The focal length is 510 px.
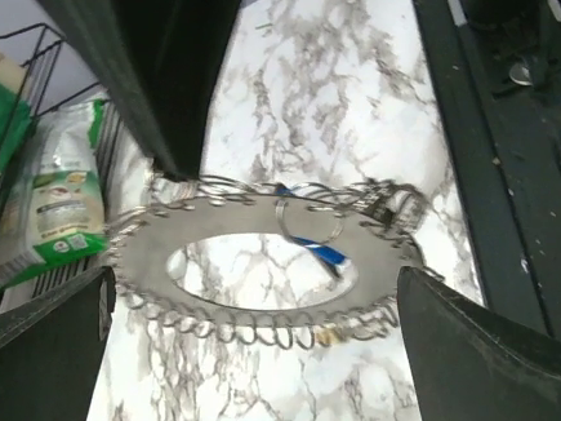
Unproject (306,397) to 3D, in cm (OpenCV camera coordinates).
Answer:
(2.2, 15.6, 42.0)

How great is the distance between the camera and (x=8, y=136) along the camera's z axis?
0.61m

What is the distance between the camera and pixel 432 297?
4.69 inches

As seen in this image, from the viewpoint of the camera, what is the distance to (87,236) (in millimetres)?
614

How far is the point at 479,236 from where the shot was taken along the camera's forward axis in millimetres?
408

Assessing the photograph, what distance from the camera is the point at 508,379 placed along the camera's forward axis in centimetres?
8.0

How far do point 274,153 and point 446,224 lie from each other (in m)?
0.23

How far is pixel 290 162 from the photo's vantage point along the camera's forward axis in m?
0.56

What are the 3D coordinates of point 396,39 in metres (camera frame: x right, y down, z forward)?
(0.128, -0.189, 0.560)

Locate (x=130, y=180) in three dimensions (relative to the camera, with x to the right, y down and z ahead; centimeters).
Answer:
(-21.2, -4.3, 71.4)

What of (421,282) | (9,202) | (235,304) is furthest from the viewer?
(9,202)

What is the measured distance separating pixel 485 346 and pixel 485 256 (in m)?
0.33

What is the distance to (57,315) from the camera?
0.11 m

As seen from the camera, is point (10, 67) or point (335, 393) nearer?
point (335, 393)

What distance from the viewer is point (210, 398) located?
18.56 inches

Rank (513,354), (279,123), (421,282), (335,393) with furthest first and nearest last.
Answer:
1. (279,123)
2. (335,393)
3. (421,282)
4. (513,354)

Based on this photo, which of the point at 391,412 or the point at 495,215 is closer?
the point at 391,412

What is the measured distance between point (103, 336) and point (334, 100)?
1.532 ft

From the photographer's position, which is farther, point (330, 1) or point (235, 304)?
point (330, 1)

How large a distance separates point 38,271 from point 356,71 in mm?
471

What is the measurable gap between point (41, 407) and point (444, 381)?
86 mm

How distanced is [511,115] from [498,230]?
110mm

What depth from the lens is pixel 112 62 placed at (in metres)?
0.16
